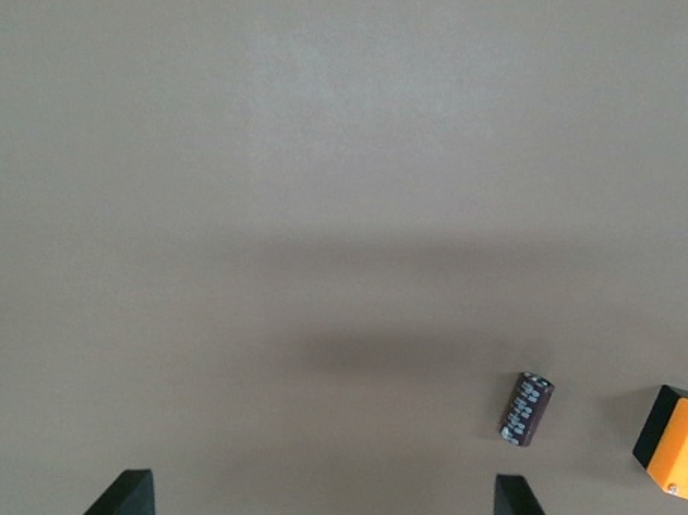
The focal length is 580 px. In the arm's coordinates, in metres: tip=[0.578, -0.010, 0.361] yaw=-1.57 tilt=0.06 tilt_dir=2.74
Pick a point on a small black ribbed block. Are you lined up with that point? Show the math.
Small black ribbed block: at (526, 407)
Where the gripper would land: (361, 275)
Offset right in the image ≈ 0.146 m
Offset up in the image ≈ -0.117 m
Image right, in the arm's axes = (cos(yaw), sin(yaw)) = (cos(-1.57), sin(-1.57)) = (0.001, -1.000)
Image up, in the arm's axes = (-sin(yaw), cos(yaw)) = (1.000, 0.001)
Move = offset right × image right + offset up × image up = 0.146 × (0.001, -1.000) + (-0.117) × (1.000, 0.001) = (-0.117, -0.146) m
New position = tip + move = (0.578, -0.010) + (-0.117, -0.146) = (0.461, -0.156) m
Length of the move = √((-0.117)² + (-0.146)²) = 0.187 m
Lined up (within 0.02 m)? 0.187 ≥ 0.02, so no
